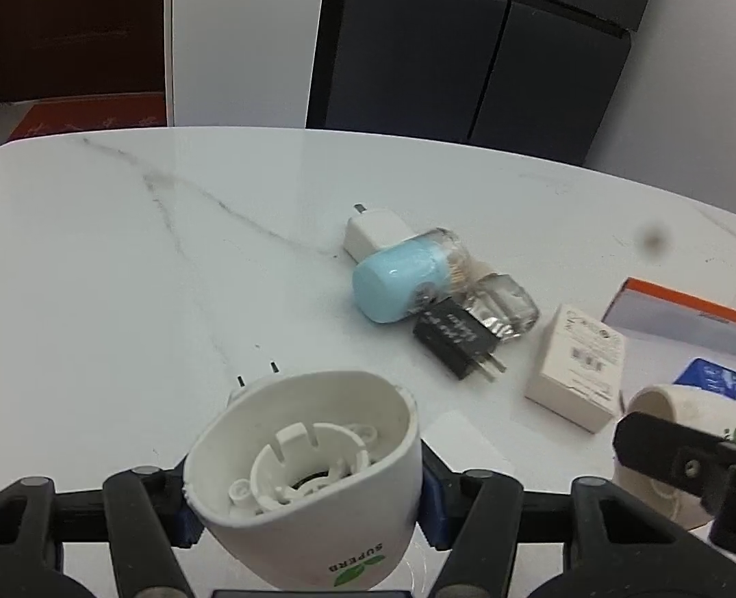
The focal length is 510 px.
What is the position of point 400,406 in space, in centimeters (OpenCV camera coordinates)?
(0.7, 2.3, 11.0)

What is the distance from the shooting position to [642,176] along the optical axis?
1.278m

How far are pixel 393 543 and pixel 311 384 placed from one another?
0.042m

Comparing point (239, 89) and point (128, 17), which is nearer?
point (239, 89)

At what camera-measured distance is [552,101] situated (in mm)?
1300

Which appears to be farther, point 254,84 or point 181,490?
point 254,84

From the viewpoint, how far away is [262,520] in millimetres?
88

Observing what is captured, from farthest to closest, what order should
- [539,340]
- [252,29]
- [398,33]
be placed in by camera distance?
[398,33] → [252,29] → [539,340]

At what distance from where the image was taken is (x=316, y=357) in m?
0.304

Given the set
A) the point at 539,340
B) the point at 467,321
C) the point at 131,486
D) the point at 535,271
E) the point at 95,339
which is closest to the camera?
the point at 131,486

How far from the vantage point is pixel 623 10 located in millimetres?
1112

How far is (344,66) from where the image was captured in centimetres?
117.2

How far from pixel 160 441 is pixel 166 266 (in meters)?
0.134

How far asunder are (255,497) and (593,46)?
145.4 centimetres

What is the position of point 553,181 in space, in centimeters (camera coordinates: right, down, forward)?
(20.4, -12.9, 52.7)

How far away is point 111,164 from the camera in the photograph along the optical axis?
1.329 feet

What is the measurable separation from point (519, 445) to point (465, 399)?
44mm

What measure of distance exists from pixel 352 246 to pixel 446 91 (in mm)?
1048

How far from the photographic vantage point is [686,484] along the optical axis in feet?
0.379

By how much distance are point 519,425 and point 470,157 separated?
0.316 meters

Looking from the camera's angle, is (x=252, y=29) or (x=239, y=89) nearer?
(x=252, y=29)

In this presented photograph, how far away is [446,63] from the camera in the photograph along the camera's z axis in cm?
119.5

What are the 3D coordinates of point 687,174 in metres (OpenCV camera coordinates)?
(0.827, -0.329, 1.108)
